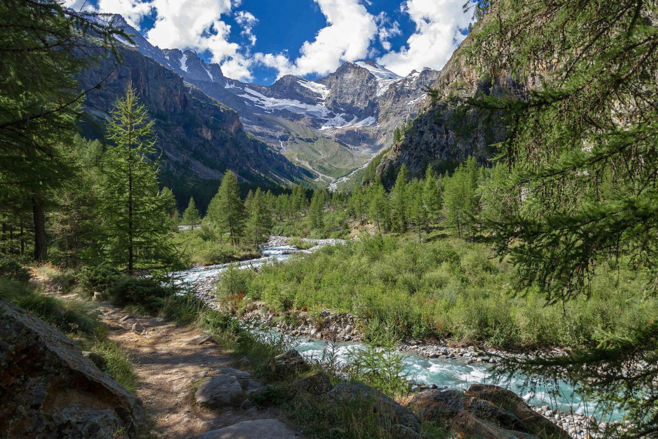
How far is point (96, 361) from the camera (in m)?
4.52
